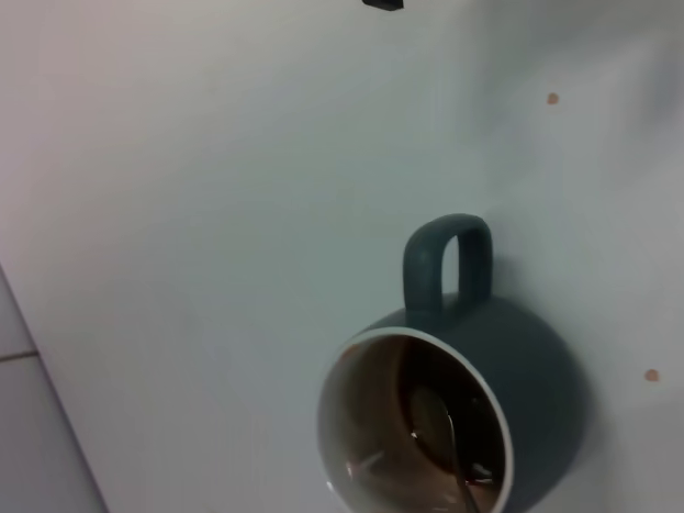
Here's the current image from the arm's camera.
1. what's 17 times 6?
17 times 6 is 102.
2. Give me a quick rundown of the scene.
A grey-blue mug with a pale interior sits on a white surface, with a spoon and a little dark liquid inside. A few small brown spots are on the surface, and a small part of a black object shows at the top edge. There's a paler area with a dark line across it at the lower left.
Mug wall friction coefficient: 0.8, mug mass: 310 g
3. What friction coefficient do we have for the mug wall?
The mug wall friction coefficient is 0.8.
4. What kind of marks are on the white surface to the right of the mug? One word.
Spots
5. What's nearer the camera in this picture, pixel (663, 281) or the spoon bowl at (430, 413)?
Pixel (663, 281)
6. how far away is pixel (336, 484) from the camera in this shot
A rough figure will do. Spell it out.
Two hundred fifty-six millimetres
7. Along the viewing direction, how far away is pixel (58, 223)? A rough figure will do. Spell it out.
Four hundred seventy-seven millimetres
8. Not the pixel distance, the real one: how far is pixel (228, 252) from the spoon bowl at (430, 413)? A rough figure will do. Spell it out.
One hundred fifty-five millimetres
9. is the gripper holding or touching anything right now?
No, nothing in view is being held or touched by a gripper.
